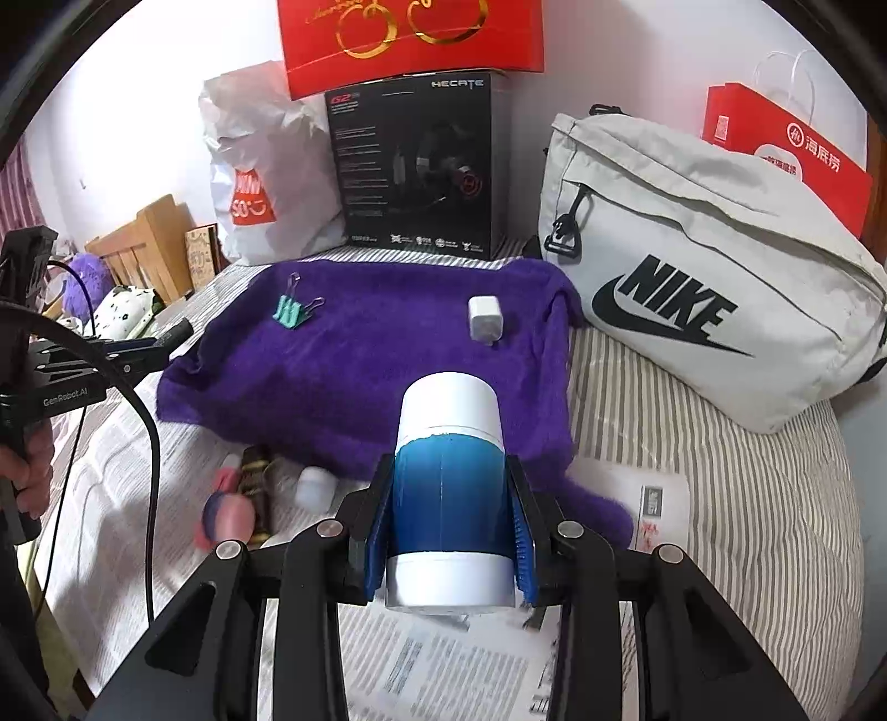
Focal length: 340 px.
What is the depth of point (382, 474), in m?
0.100
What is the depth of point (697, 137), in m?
0.181
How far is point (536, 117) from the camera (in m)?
0.316
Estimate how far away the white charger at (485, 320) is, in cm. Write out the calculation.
True size: about 4.2 cm
Endpoints: (484, 295), (487, 345)
Apparent size = sqrt((487 - 484)^2 + (345 - 295)^2) = 50 px
Depth = focal length * true size / apparent size = 340 * 4.2 / 50 = 28.6 cm
